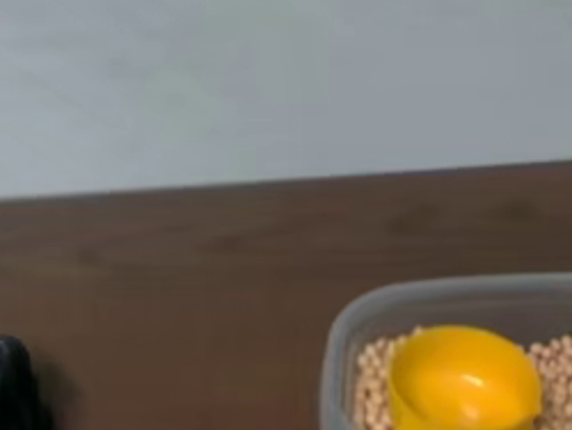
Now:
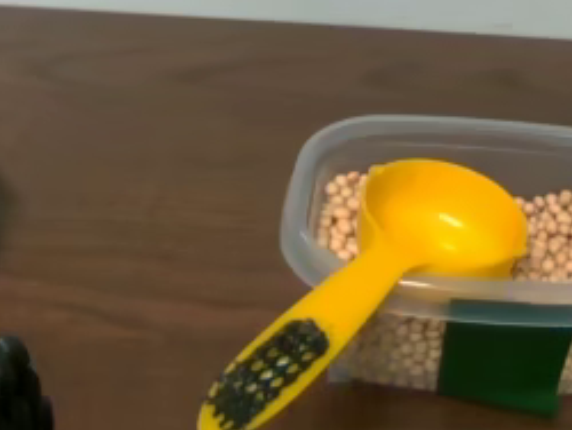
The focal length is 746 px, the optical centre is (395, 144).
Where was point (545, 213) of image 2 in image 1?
[562, 357]
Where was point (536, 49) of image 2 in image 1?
[544, 174]
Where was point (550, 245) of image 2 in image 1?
[569, 389]
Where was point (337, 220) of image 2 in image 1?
[370, 393]
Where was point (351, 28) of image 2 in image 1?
[368, 177]
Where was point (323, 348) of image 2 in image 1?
out of view
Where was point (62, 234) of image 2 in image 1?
[123, 425]
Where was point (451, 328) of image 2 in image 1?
out of view
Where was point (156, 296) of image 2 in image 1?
out of view
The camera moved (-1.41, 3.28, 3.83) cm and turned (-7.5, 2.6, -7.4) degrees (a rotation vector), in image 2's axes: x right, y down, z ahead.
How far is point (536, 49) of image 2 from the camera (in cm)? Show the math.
Match in image 1: (544, 174)
Lens distortion: small
Corrected for the turn = (544, 174) rotated by (7.5, -2.6, 7.4) degrees = (511, 93)
Shift in y = 93 − 49 = 44 px
Pixels from centre = 93 − 144 = -51 px
Depth = (focal length × move down − pixels from centre × move ahead) / shift = (746 × 3.28 − (-51) × 3.83) / 44 = (2446.88 − (-195.33)) / 44 = 2642.21 / 44 = 60.1 cm
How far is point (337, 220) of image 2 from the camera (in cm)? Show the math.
Match in image 1: (370, 393)
Lens distortion: small
Corrected for the turn = (370, 393) rotated by (7.5, -2.6, 7.4) degrees = (313, 282)
Shift in y = 282 − 220 = 62 px
Pixels from centre = 282 − 144 = 138 px
Depth = (focal length × move down − pixels from centre × move ahead) / shift = (746 × 3.28 − 138 × 3.83) / 62 = (2446.88 − 528.54) / 62 = 1918.34 / 62 = 30.9 cm
